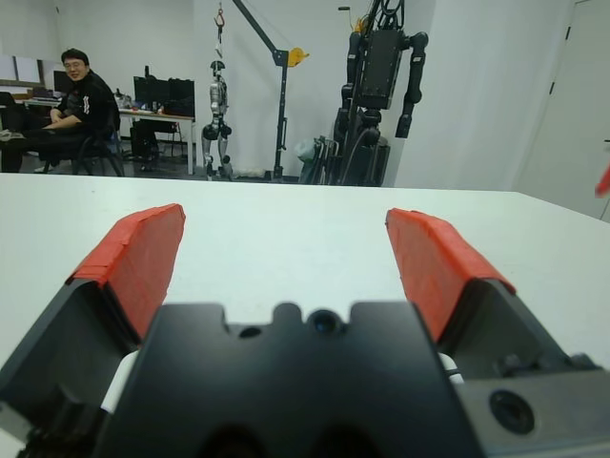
Point (564,80) lies at roughly 2.65 meters from the camera.
Point (57,227) lies at roughly 0.36 meters from the camera.
Point (584,87) lies at roughly 2.49 meters from the camera.
Point (377,207) lies at roughly 0.62 meters from the camera.
Point (171,139) lies at roughly 4.17 meters from the camera.
Point (510,89) lies at roughly 2.81 meters from the camera.
